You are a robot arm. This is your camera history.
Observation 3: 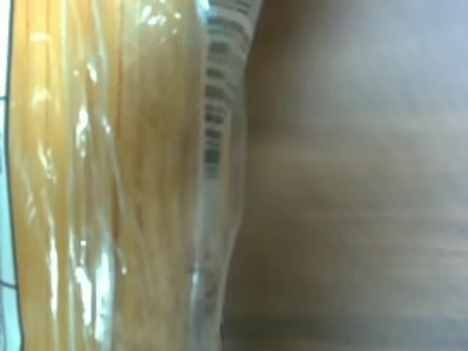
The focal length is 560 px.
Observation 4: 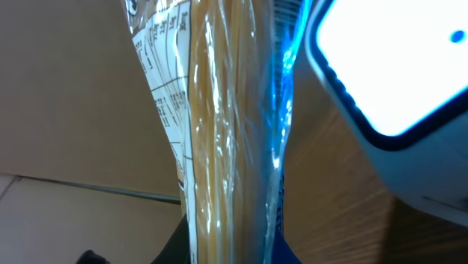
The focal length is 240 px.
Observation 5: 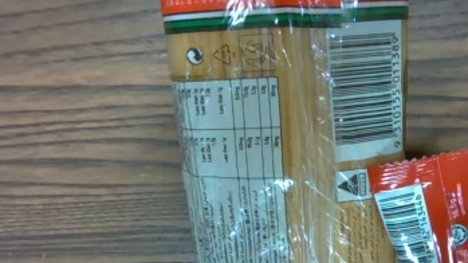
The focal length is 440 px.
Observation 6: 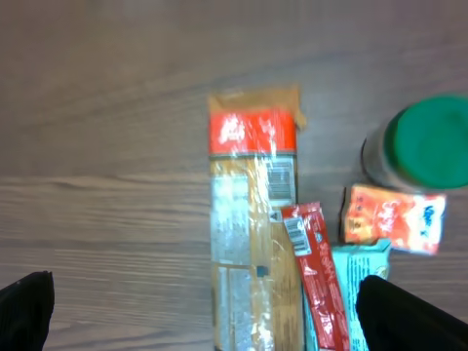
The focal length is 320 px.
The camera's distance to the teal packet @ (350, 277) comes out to 27.6 cm.
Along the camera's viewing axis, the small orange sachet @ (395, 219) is 28.2 cm out.
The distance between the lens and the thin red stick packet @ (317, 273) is 27.3 cm.
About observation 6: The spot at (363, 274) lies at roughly 27.3 cm from the camera.
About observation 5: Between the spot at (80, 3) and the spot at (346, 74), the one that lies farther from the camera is the spot at (80, 3).
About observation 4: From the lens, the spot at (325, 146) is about 27.9 cm away.
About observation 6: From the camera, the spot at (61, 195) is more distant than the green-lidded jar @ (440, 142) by 12.2 cm.
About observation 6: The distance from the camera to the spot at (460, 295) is 29.3 cm.
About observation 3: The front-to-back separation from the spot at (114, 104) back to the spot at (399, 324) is 14.3 cm.
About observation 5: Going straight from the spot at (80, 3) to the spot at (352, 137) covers 11.4 cm.
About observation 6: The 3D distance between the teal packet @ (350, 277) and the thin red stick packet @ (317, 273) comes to 2.9 cm.
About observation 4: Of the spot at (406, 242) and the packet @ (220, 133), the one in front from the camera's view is the packet @ (220, 133).
